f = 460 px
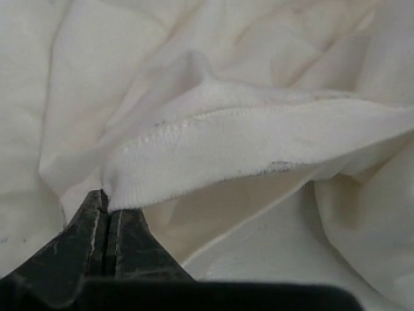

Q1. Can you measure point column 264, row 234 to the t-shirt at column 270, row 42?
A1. about 102 mm

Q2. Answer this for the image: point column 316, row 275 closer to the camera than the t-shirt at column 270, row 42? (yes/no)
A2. no

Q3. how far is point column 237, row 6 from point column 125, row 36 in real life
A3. about 57 mm

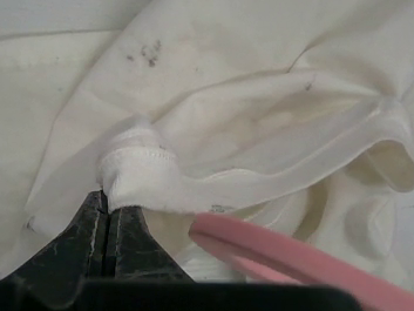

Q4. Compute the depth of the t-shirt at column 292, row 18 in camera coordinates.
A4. about 308 mm

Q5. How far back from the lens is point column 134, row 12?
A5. about 314 mm

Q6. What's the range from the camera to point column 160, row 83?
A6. about 282 mm

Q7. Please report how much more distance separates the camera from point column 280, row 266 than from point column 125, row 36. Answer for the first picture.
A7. about 35 mm

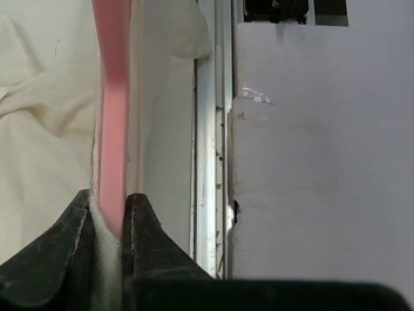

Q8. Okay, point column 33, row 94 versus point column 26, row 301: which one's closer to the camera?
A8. point column 26, row 301

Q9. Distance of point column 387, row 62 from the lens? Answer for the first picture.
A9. about 188 mm

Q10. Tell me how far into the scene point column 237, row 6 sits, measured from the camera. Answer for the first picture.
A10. about 230 mm

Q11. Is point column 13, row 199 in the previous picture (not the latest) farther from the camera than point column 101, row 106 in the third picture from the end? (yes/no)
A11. yes

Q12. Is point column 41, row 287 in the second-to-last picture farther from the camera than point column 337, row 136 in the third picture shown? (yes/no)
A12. no

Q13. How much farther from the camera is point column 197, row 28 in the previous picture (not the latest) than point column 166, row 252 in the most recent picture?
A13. 182 mm

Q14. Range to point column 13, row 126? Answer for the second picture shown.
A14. about 278 mm

